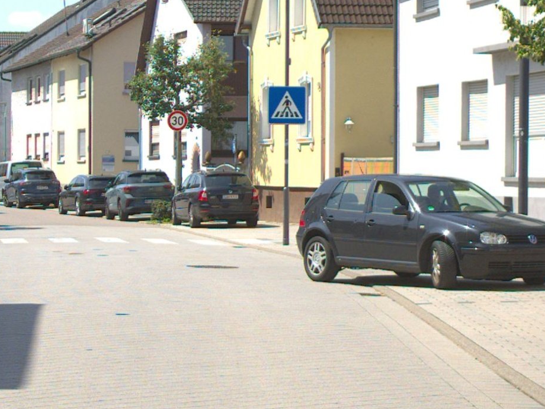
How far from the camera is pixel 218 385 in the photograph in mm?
14496

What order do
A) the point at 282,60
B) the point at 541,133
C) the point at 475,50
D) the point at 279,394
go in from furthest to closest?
the point at 282,60 → the point at 475,50 → the point at 541,133 → the point at 279,394

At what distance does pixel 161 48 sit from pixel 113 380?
5945 centimetres

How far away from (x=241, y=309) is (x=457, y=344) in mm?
3956

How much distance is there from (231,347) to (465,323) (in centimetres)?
367

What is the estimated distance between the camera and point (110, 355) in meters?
16.3

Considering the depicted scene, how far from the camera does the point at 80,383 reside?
14.2 metres

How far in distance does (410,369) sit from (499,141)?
1045 inches

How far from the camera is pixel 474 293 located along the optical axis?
81.6 feet

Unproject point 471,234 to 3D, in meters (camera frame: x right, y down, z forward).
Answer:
(2.47, 0.37, 25.38)

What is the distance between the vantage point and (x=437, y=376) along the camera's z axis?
15.7 meters

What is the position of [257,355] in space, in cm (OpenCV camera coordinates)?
(-12, 124, 1673)

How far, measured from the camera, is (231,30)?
220ft

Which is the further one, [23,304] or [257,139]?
[257,139]

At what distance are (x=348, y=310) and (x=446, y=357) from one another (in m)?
4.89

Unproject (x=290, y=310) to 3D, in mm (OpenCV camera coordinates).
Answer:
(192, 1124, 21600)

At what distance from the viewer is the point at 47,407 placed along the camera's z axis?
41.8 ft

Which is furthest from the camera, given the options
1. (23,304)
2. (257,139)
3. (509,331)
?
(257,139)

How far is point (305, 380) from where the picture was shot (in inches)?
589

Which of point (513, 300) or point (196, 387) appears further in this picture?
point (513, 300)

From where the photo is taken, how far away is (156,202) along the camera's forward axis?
61.8 metres

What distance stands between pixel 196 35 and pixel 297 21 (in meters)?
13.2

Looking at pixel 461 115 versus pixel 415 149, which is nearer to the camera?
pixel 461 115
